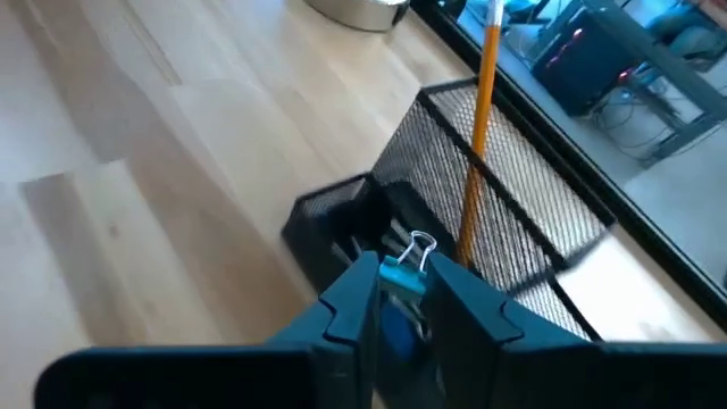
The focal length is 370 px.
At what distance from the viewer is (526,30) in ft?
9.85

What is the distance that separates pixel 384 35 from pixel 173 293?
0.33 metres

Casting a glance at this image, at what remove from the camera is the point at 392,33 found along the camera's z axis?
397 mm

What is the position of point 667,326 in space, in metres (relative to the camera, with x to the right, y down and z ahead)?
(0.252, 0.103, 0.311)

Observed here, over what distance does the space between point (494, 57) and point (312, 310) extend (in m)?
0.17

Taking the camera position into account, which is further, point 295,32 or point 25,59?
point 295,32

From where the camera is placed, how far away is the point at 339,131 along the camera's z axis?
11.09 inches

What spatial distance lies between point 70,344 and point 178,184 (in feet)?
0.30

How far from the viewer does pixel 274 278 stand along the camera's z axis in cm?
19.8

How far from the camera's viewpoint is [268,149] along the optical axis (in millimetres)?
244

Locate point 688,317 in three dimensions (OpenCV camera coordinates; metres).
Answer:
(0.287, 0.101, 0.330)

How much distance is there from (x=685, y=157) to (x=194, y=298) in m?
3.76

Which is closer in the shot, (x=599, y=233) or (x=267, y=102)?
(x=599, y=233)

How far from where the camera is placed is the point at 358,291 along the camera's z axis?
0.254ft

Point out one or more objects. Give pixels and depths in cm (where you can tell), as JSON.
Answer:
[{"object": "small blue clip", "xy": [400, 276]}, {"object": "pencil", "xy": [482, 124], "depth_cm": 19.3}]

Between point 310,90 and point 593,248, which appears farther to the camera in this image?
point 310,90

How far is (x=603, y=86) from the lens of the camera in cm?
244.2

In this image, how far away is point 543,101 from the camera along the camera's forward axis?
100.62 inches
